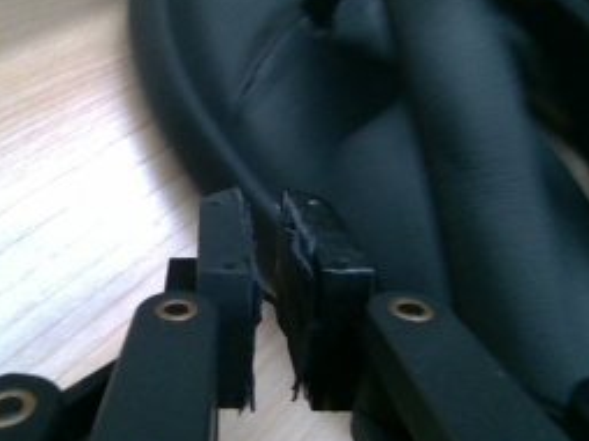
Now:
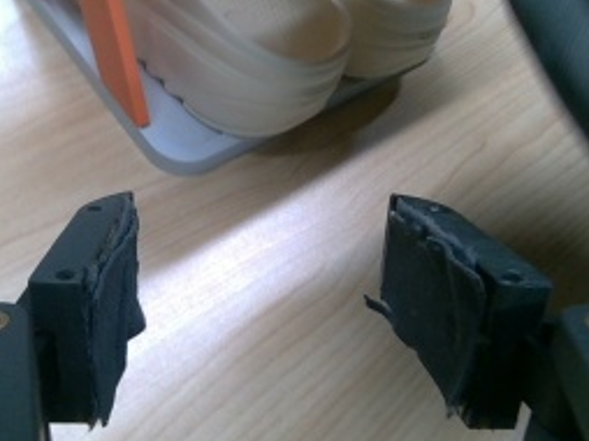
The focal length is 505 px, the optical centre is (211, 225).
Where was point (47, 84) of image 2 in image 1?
out of view
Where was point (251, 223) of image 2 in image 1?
[42, 41]
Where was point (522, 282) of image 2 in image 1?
on the gripper
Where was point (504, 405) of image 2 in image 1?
on the gripper
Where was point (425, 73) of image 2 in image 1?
out of view
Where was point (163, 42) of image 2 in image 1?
out of view
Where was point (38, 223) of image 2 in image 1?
out of view
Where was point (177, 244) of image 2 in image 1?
out of view
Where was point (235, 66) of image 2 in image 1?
out of view
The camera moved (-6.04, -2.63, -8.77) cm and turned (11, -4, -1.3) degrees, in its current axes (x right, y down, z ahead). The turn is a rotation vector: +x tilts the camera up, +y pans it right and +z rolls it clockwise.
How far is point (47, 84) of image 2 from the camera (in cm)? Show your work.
Match in image 1: out of view, so can't triangulate
Estimated depth ≈ 27.0 cm
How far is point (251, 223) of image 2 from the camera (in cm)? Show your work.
Match in image 1: (42, 41)
Lens distortion: small
Without the rotation = (42, 41) rotated by (-11, 4, 1.3) degrees = (90, 144)
Disparity in x = 90 - 251 = -161 px
Pixels from centre = 90 - 211 = -121 px
Depth = (focal length × move right - pixels from centre × move ahead) / disparity = (505 × (-6.04) - (-121) × (-8.77)) / (-161) = (-3050.2 - 1061.17) / (-161) = -4111.37 / (-161) = 25.5 cm
